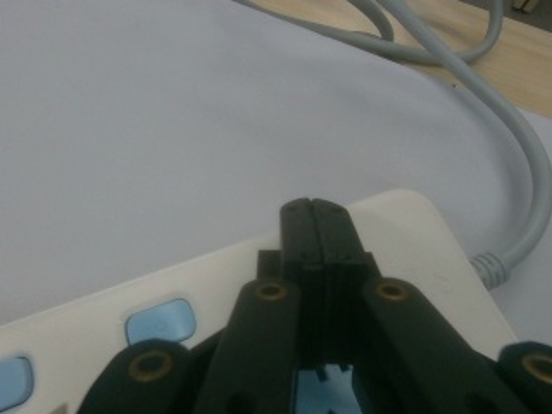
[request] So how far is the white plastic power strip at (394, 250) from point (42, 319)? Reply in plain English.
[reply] The real-world distance between the white plastic power strip at (394, 250) and point (42, 319) is approximately 10.2 cm.
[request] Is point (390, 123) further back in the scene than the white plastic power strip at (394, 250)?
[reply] yes
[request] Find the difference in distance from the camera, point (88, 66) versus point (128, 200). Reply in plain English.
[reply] The camera's distance to point (88, 66) is greater than its distance to point (128, 200) by 2.7 cm.
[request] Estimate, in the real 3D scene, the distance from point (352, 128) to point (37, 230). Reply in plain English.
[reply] Going straight from point (352, 128) to point (37, 230) covers 13.7 cm.
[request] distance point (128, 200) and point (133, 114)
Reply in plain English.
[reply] Point (128, 200) and point (133, 114) sit about 4.3 cm from each other.
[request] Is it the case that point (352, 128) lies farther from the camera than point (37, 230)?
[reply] yes
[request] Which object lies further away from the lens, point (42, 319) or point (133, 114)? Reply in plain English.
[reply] Of the two, point (42, 319) and point (133, 114), the farther is point (133, 114).
